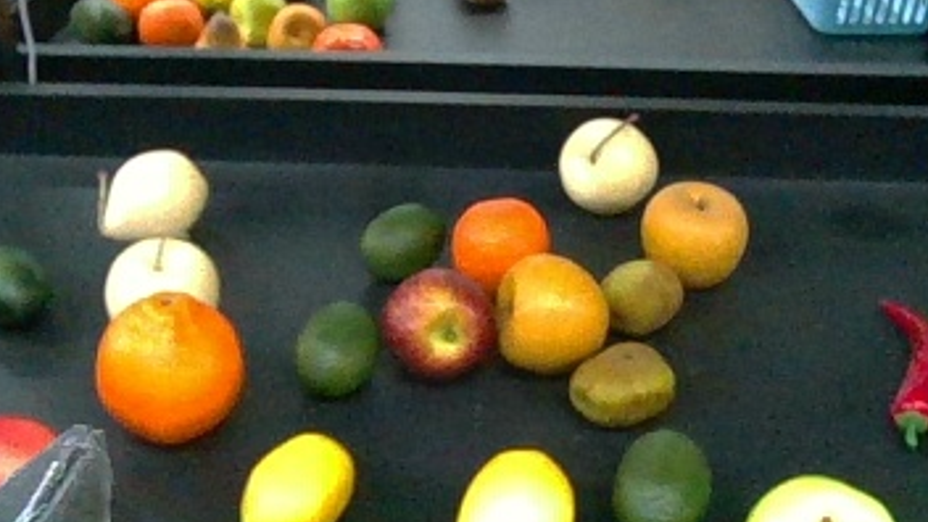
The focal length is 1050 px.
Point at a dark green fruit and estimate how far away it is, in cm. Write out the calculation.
Pixel: (660, 489)
Edges: (614, 479), (709, 498)
Size in pixels = √((709 − 614)² + (498 − 479)²) = 97 px
Real size ≈ 5.7 cm
Depth = focal length × real size ÷ size in pixels = 1050 × 5.7 ÷ 97 = 61.7 cm
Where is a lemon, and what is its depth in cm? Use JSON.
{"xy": [515, 518], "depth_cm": 58.5}
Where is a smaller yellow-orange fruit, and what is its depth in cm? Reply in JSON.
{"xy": [299, 494], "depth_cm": 61.2}
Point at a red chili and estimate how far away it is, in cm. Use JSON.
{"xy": [916, 370], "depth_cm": 75.2}
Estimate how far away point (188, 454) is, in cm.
69.8
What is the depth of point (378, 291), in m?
0.868
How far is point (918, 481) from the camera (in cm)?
68.0
